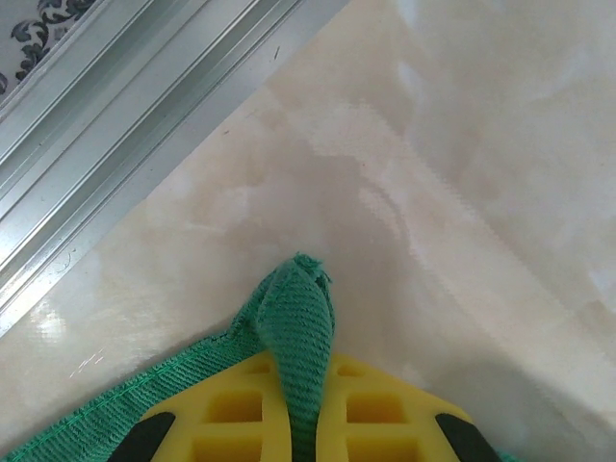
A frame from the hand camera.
What's the camera depth reading for the green cloth at (x=303, y=308)?
[A] 8.3cm
[B] 16.9cm
[C] 70.3cm
[D] 34.4cm
=> A
How far does the green cloth at (x=303, y=308) sit from pixel (x=556, y=209)?
[A] 6.9cm
[B] 10.6cm
=> A
distance from camera to the aluminium frame rail at (x=125, y=106)?
[A] 7.1cm
[B] 10.5cm
=> B
